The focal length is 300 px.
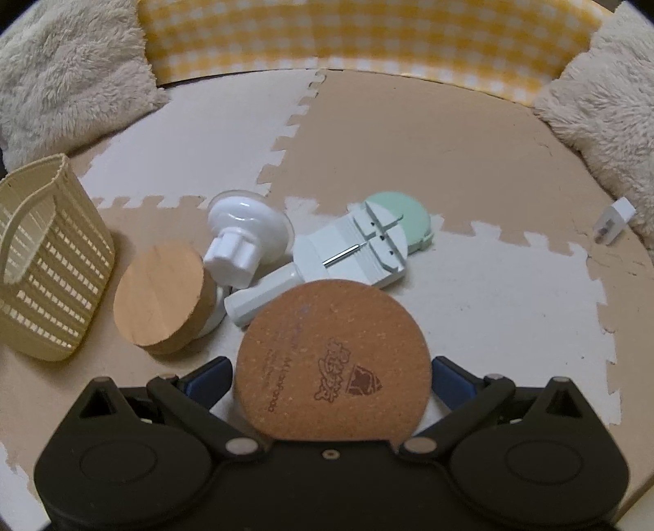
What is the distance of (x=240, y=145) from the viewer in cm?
27.7

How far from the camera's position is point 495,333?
17.0 centimetres

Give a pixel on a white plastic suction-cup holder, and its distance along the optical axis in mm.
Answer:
[245,237], 159 mm

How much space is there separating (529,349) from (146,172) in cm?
38.3

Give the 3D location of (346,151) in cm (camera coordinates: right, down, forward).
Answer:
(1.1, -12.1, 26.2)

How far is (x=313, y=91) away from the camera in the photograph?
13.11 inches

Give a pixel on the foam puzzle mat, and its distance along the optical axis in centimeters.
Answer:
[511,294], 18.3 centimeters

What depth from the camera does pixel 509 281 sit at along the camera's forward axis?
189 millimetres

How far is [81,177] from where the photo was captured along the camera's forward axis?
0.288m

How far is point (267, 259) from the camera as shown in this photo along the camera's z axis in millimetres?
171

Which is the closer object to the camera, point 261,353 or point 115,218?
point 261,353

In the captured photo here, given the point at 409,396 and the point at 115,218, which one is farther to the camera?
the point at 115,218

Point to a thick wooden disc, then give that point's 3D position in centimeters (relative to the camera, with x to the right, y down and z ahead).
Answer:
[162, 294], at (-9.8, 0.7, 15.3)

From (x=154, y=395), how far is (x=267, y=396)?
0.176ft

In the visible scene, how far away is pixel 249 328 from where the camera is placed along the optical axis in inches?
5.20

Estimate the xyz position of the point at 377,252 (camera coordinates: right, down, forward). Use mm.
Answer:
(25, -17, 169)

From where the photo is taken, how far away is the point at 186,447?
0.167 ft

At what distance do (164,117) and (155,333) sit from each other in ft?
1.172

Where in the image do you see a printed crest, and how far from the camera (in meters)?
(333, 360), 0.125 meters

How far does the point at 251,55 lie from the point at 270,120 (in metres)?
0.188

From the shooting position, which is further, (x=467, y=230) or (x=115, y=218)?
(x=115, y=218)
